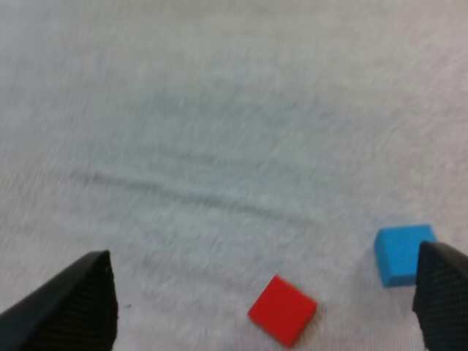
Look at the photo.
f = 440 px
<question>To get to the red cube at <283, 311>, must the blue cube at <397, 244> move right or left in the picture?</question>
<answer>left</answer>
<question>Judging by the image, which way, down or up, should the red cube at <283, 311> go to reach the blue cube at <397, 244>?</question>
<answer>up</answer>
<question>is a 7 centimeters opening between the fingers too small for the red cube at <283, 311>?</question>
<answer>No</answer>
